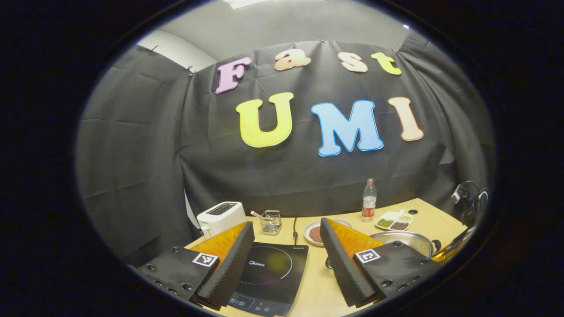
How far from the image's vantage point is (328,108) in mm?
688

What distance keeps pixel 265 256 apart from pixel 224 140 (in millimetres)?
737

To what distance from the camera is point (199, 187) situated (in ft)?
2.797

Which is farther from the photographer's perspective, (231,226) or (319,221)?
(319,221)

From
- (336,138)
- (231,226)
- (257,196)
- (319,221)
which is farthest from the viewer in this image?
(257,196)

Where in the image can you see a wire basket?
(270, 221)

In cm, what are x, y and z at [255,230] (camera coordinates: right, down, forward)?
(-13.5, 40.6, 65.0)

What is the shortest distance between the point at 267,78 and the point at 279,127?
40.3cm

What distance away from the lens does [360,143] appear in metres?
0.666

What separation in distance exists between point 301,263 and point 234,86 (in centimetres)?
112.8

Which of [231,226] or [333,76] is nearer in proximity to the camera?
[231,226]

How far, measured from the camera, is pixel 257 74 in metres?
0.768

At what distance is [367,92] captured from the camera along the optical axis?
63.8 cm

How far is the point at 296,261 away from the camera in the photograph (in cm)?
32.2

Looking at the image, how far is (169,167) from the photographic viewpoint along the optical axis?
72.6 centimetres

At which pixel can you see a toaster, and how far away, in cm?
[220, 216], 48.8 cm

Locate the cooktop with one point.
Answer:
(268, 273)

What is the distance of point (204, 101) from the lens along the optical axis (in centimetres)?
84.0

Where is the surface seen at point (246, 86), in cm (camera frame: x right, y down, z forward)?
(-23.0, -56.0, 78.1)

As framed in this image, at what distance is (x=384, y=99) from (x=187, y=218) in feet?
5.163
